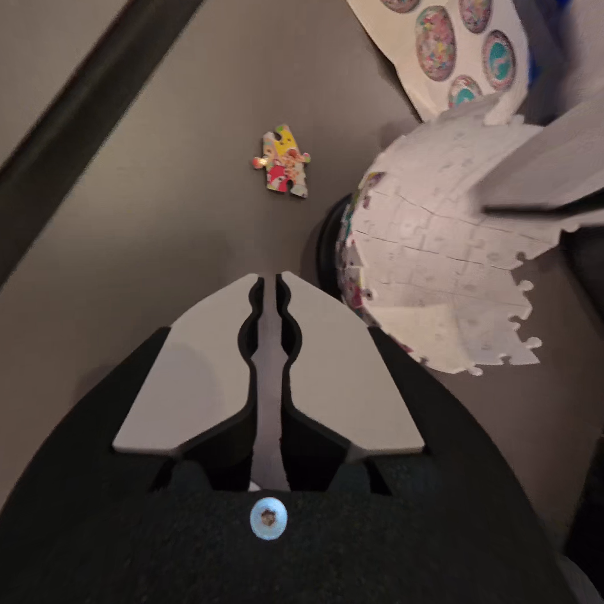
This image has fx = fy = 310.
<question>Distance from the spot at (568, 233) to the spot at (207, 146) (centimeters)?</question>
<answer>roughly 35.8 cm</answer>
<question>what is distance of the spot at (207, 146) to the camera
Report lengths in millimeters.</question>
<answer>roughly 157 mm</answer>
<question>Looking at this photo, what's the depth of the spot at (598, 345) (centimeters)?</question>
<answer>roughly 39.6 cm</answer>
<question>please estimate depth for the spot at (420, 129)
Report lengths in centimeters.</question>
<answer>roughly 15.6 cm</answer>
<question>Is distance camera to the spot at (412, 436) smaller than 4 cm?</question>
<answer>no</answer>
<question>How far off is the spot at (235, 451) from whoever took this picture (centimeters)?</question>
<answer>roughly 7.1 cm</answer>
